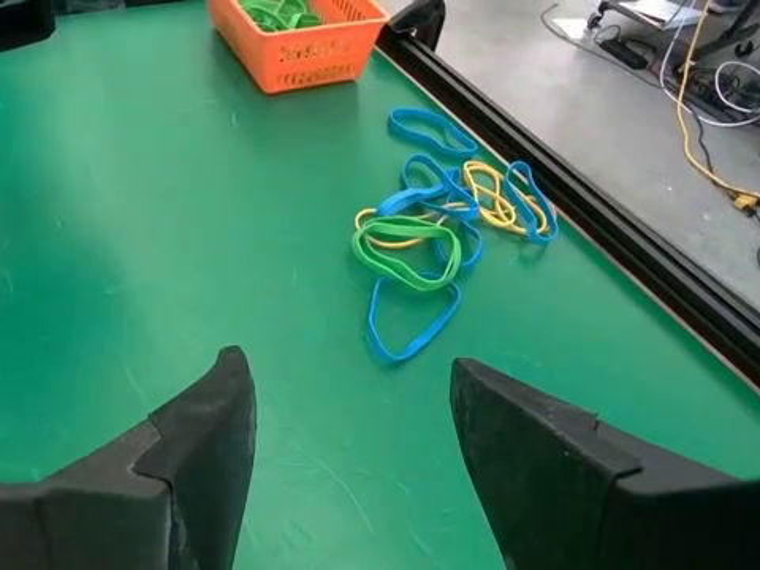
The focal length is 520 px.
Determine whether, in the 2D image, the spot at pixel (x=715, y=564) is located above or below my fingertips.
below
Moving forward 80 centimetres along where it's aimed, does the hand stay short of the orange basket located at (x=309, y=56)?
no
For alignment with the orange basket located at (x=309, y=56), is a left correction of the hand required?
yes
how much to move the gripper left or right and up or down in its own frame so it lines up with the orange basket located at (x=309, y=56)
left by 1.3 centimetres; up by 8.3 centimetres
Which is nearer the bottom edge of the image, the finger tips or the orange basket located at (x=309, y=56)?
the finger tips
